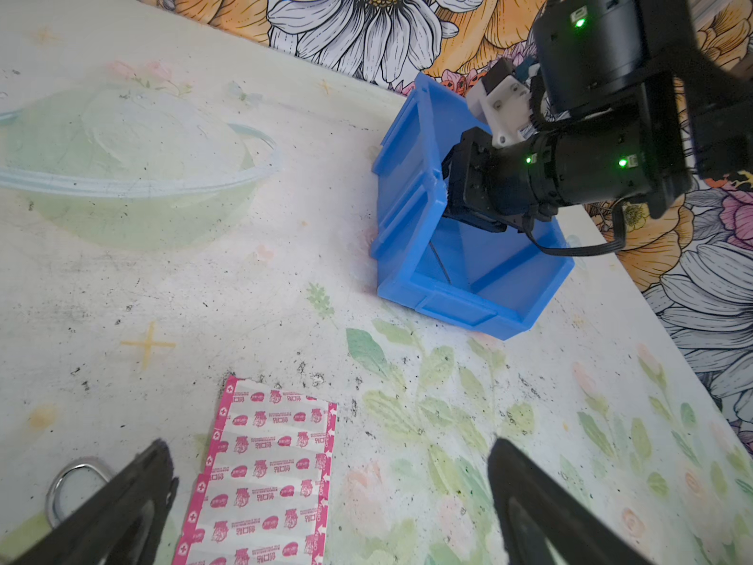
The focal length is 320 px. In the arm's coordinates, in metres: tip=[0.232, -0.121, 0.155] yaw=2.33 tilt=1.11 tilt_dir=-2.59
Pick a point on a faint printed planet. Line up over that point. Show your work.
Faint printed planet: at (125, 164)
Where the gripper would land: (240, 494)
Gap right in the picture ≈ -0.138 m
Gap up in the picture ≈ 0.236 m
Picture right, in the arm's axes = (cos(yaw), sin(yaw)) = (cos(2.33), sin(2.33)) = (-0.688, 0.725)
Picture up, in the arm's axes = (-sin(yaw), cos(yaw)) = (-0.725, -0.688)
Move = gap right · picture right + gap up · picture up = -0.138 · (-0.688, 0.725) + 0.236 · (-0.725, -0.688) = (-0.076, -0.262) m
New position = tip + move = (0.232, -0.121) + (-0.076, -0.262) = (0.156, -0.383) m
Length of the move = √((-0.076)² + (-0.262)²) = 0.273 m
Lined up already (within 0.02 m)? 0.273 ≥ 0.02, so no
